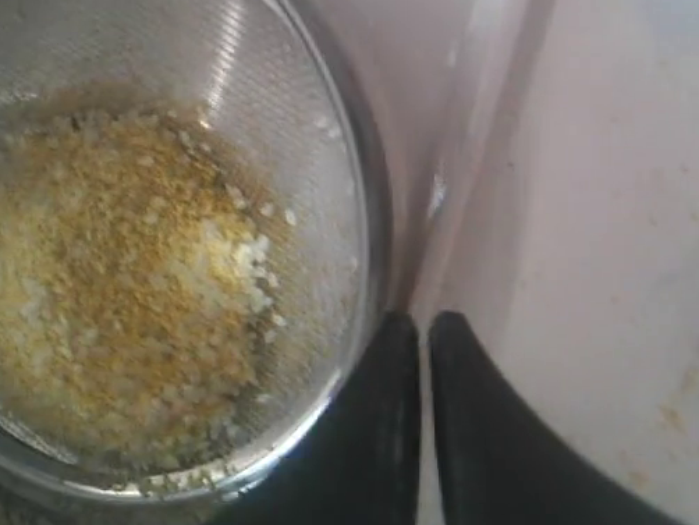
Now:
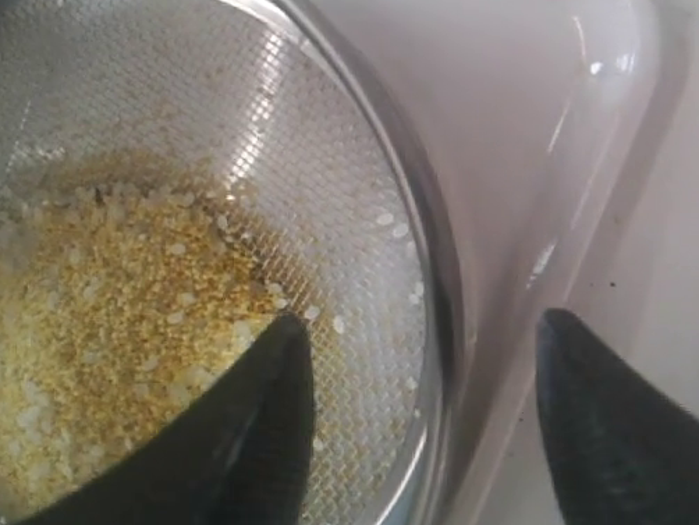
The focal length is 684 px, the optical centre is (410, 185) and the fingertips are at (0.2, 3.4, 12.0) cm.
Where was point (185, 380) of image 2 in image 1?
[163, 270]
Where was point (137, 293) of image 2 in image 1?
[115, 199]
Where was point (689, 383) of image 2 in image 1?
[573, 246]
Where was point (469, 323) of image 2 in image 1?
[398, 212]
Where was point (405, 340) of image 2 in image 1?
[347, 226]
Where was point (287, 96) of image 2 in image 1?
[233, 23]
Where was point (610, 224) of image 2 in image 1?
[505, 117]
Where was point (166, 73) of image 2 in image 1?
[126, 10]
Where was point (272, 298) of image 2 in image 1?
[233, 200]
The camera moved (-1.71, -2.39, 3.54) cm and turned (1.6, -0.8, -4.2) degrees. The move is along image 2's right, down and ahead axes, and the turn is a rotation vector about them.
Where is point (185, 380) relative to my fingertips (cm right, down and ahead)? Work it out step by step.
Match in image 1: (163, 270)
Lens distortion: small
With the camera's turn undone = (163, 270) rotated by (-1.6, 0.8, 4.2) degrees = (167, 271)
Parallax in y = 271 - 380 = -109 px
Pixels from centre = 271 - 185 = 86 px
Depth = (focal length * move down - pixels from centre * move ahead) / parallax = (684 * (-2.39) - 86 * 3.54) / (-109) = (-1634.76 - 304.44) / (-109) = -1939.2 / (-109) = 17.8 cm
Right of the camera = (x - centre x) * depth / focal length = (185 - 410) * 17.8 / 684 = -5.9 cm
Down from the camera = (y - centre y) * depth / focal length = (380 - 185) * 17.8 / 684 = 5.1 cm
Offset = (right, down, depth) - fingertips = (-5.9, 5.1, 17.8) - (0.2, 3.4, 12.0) = (-6.1, 1.7, 5.8) cm
Is that point where the fingertips would close? no
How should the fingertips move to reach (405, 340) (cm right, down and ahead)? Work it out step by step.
Match in image 1: (347, 226)
Lens distortion: small
With the camera's turn undone = (347, 226) rotated by (-1.6, 0.8, 4.2) degrees = (353, 241)
Parallax in y = 241 - 340 = -99 px
Pixels from centre = 241 - 185 = 56 px
Depth = (focal length * move down - pixels from centre * move ahead) / parallax = (684 * (-2.39) - 56 * 3.54) / (-99) = (-1634.76 - 198.24) / (-99) = -1833 / (-99) = 18.5 cm
Right of the camera = (x - centre x) * depth / focal length = (405 - 410) * 18.5 / 684 = -0.1 cm
Down from the camera = (y - centre y) * depth / focal length = (340 - 185) * 18.5 / 684 = 4.2 cm
Offset = (right, down, depth) - fingertips = (-0.1, 4.2, 18.5) - (0.2, 3.4, 12.0) = (-0.3, 0.8, 6.5) cm
Is that point where the fingertips would close? no
